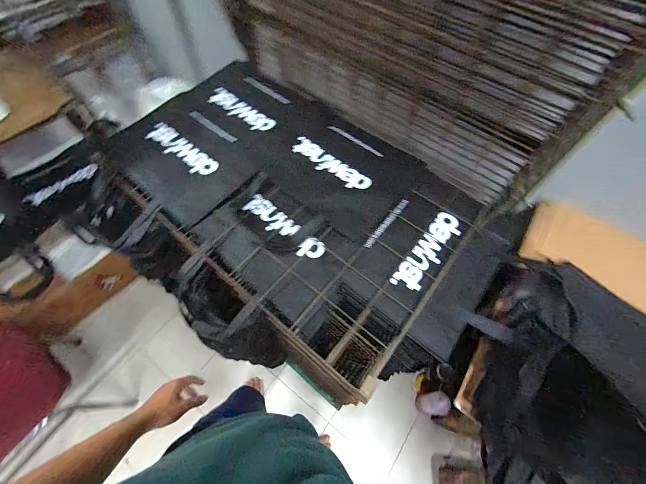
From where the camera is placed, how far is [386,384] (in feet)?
4.641

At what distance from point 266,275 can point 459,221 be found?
57.1 centimetres

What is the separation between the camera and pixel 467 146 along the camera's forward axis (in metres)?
0.834

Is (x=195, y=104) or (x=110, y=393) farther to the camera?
(x=110, y=393)

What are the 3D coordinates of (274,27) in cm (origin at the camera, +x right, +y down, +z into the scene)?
(-17.2, -76.4, 103.6)

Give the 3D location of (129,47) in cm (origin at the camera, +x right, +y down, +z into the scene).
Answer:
(-114.0, -114.4, 171.2)

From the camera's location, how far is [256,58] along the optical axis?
3.680ft

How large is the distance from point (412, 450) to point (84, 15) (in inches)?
104.72

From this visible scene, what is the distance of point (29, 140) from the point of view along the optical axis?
1.399 metres

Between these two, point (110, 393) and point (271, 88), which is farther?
point (110, 393)

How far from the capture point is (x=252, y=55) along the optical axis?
3.693 ft

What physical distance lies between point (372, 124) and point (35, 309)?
193.7 centimetres

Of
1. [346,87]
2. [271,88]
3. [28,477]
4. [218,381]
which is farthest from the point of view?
[218,381]

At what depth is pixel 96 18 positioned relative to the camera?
154.3 centimetres

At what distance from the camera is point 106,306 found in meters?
1.672

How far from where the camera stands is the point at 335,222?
82.1cm

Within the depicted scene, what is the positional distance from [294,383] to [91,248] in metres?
1.368

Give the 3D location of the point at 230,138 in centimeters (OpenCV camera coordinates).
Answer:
(-30.5, -33.9, 95.4)

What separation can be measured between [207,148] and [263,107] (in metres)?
0.297

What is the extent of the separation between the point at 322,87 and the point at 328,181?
0.384 meters

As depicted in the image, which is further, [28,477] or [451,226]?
[451,226]

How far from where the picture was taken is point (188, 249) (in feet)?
2.831

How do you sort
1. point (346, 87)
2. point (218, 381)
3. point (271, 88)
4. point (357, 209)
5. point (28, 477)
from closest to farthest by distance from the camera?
point (28, 477) < point (357, 209) < point (346, 87) < point (271, 88) < point (218, 381)
